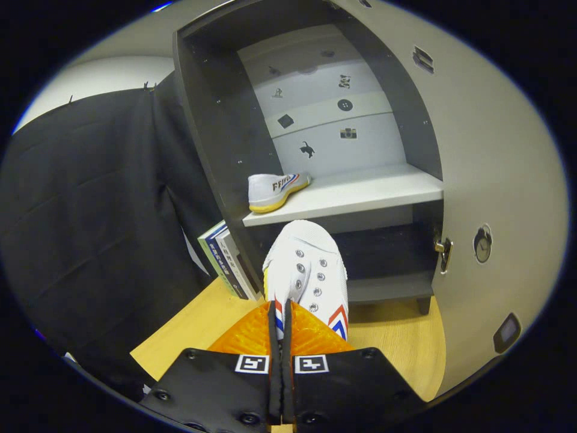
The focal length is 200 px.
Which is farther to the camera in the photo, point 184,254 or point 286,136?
point 184,254

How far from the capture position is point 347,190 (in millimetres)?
331

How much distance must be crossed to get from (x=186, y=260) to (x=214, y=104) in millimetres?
850

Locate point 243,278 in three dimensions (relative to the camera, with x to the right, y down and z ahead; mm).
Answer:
(-112, 176, 462)

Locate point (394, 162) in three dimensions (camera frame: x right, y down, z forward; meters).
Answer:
(0.277, -0.164, 0.445)

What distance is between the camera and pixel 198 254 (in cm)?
92.5

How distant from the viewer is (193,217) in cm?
86.4

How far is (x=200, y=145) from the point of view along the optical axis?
0.275 meters

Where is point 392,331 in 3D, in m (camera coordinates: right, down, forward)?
(0.212, 0.260, 0.288)

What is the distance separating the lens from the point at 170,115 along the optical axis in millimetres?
744

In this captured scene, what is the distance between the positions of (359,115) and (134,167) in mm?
982

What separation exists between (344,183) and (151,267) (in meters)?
0.916

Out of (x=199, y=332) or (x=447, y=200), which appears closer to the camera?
(x=447, y=200)

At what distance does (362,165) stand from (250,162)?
0.947 ft

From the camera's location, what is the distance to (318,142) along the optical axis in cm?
48.9

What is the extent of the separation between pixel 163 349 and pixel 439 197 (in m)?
0.739

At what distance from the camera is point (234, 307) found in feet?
1.580

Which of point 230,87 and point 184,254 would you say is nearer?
point 230,87

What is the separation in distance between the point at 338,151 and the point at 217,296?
0.602m

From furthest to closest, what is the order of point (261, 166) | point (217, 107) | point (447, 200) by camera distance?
point (261, 166), point (217, 107), point (447, 200)

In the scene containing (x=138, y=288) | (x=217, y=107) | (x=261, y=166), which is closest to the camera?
(x=217, y=107)

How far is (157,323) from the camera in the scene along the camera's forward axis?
2.263ft

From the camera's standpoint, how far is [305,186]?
0.429m
